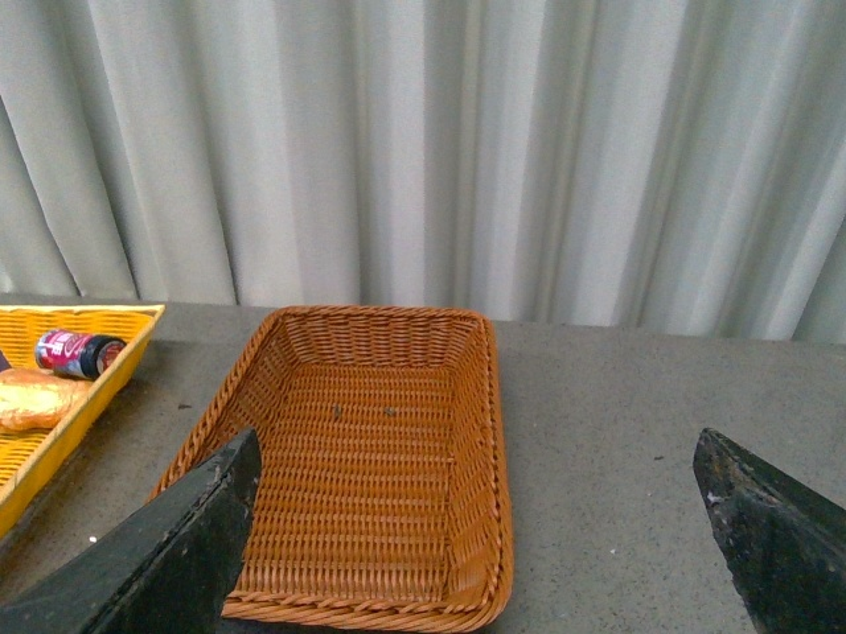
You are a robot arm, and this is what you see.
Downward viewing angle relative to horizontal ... 29 deg
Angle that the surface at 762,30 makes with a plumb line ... 2 deg
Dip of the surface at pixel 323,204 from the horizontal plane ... 87 deg
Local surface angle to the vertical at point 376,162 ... 1 deg
